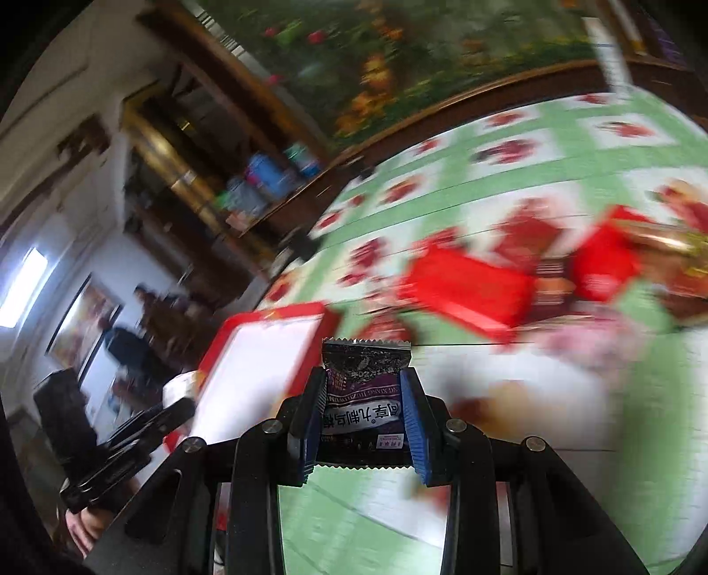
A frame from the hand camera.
[INFO] the spot at (432, 498) observed depth: 13 cm.
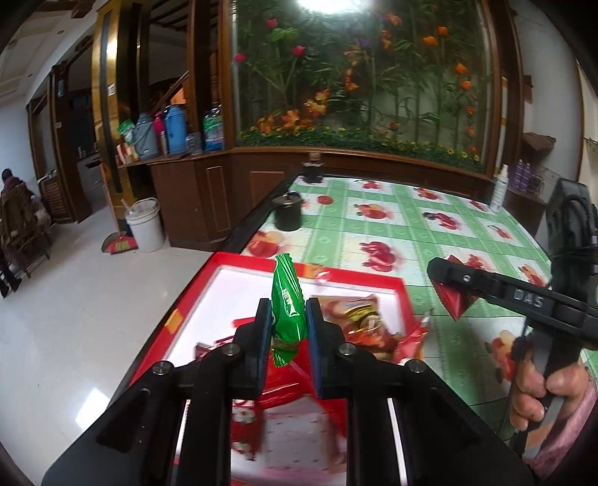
[INFO] the spot at (125, 157) observed depth: 141 cm.
